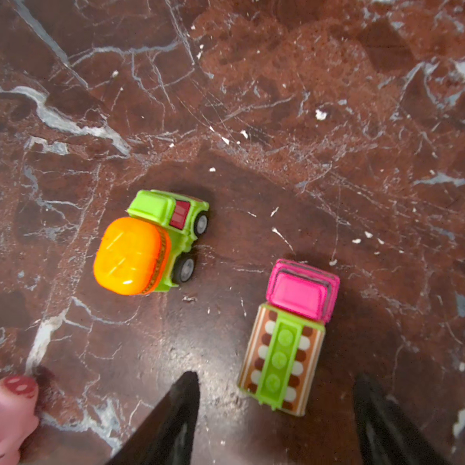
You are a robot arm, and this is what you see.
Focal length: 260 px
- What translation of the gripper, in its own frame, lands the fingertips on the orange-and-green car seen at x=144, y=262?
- Left by 5.1 centimetres, up by 2.9 centimetres, forward by 3.0 centimetres
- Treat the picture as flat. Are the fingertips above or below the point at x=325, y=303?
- Below
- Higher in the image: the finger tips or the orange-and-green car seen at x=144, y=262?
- The orange-and-green car seen at x=144, y=262
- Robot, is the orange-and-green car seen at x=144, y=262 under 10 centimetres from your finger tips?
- Yes
